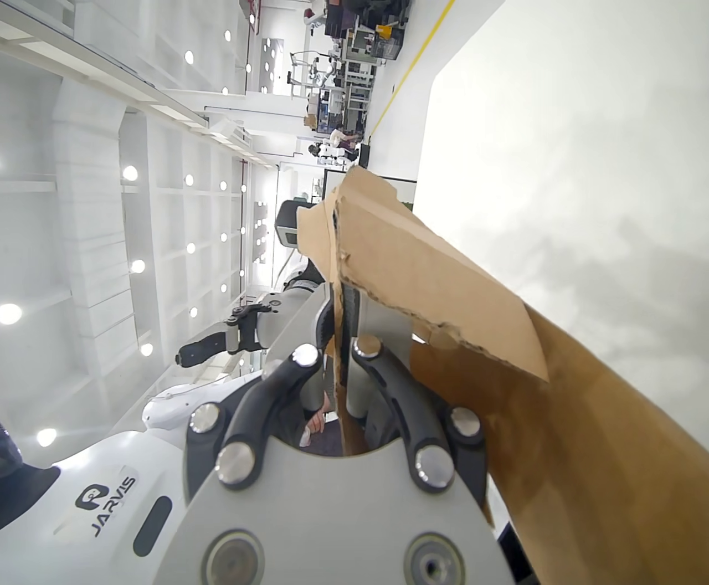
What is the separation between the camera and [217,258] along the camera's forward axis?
22.901 feet

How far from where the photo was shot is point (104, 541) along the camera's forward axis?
0.24 metres

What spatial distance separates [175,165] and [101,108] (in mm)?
1571

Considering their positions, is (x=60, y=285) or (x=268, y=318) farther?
(x=60, y=285)

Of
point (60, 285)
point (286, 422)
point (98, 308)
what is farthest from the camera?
point (98, 308)

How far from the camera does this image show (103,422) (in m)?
3.86

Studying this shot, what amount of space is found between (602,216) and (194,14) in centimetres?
752.9

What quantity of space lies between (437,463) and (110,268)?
5677 mm

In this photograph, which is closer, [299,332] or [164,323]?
[299,332]

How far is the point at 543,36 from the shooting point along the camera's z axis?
238 millimetres

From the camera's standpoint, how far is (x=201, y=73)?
17.074 ft

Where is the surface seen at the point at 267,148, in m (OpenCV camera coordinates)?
(-2.157, -3.695, 7.145)

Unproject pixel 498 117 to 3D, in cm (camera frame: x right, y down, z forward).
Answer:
(19.8, -21.3, 32.1)

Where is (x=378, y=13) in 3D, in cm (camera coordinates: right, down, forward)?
(40.2, -320.4, 289.8)

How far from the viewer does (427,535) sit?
0.152ft

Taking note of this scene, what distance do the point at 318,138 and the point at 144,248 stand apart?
4021 millimetres

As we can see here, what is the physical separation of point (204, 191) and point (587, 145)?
736.4 cm

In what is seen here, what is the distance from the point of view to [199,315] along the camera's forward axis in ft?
20.76

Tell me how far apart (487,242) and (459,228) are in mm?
85

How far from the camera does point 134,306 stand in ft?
15.84

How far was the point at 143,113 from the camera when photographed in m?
4.39

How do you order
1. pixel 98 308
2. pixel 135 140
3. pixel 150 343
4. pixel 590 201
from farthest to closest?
pixel 150 343 > pixel 135 140 > pixel 98 308 > pixel 590 201

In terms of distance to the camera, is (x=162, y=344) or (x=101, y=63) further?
(x=162, y=344)
